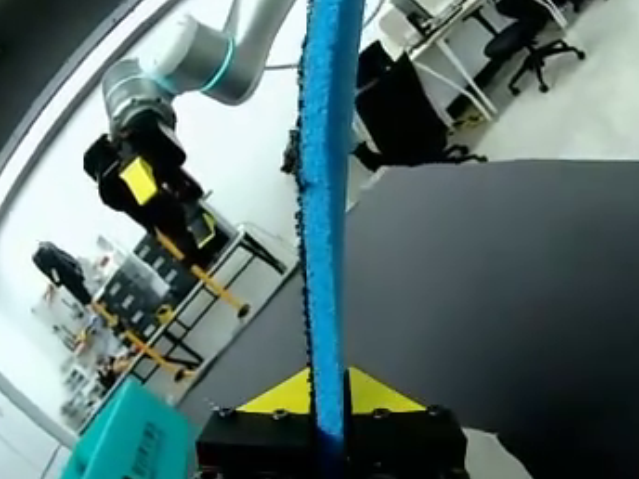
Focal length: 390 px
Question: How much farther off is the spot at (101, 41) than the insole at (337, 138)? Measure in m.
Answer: 2.36m

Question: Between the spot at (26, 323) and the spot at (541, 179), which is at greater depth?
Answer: the spot at (26, 323)

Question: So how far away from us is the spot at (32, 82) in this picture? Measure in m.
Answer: 2.35m

